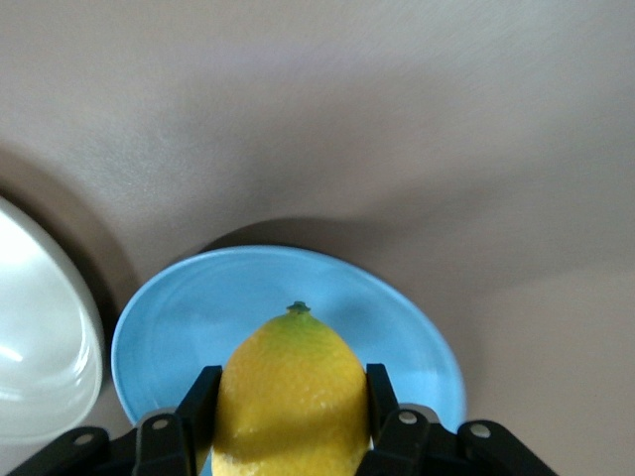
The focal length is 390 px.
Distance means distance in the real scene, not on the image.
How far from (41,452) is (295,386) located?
7.1 cm

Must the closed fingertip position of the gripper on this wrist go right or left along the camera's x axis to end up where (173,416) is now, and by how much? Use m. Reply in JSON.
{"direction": "left", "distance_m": 0.034}

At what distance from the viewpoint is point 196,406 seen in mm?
125

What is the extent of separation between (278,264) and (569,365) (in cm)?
17.9

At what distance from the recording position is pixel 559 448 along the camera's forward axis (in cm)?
24.9

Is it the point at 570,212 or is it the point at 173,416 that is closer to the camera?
the point at 173,416

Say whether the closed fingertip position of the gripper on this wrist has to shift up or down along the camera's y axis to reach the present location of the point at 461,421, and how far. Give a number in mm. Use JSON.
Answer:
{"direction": "down", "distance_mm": 56}

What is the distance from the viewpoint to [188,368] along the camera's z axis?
24.8cm

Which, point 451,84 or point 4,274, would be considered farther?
point 4,274

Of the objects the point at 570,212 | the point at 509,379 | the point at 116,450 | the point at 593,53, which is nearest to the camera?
the point at 116,450

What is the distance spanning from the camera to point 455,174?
18.8cm

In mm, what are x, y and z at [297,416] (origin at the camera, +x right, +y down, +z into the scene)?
(-7, 57, 124)

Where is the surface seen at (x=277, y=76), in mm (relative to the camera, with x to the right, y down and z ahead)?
(-20, -77, 182)

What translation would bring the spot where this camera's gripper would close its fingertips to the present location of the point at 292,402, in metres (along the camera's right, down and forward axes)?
(0.002, -0.006, -0.038)

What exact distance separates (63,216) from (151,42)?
0.393 ft

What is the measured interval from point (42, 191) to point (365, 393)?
21.8cm

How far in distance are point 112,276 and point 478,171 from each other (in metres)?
0.224

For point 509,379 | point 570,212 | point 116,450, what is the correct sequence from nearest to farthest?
point 116,450 < point 570,212 < point 509,379

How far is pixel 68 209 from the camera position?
0.228 m

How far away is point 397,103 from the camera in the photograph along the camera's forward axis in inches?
7.05

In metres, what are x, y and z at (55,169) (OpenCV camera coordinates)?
(-0.152, -0.041, 0.219)

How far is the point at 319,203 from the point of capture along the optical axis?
0.204 meters

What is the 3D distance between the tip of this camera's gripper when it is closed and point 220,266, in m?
0.077

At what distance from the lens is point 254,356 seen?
0.143 m

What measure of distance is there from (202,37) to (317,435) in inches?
6.96

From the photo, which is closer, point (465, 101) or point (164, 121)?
point (465, 101)

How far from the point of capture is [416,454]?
0.093 m
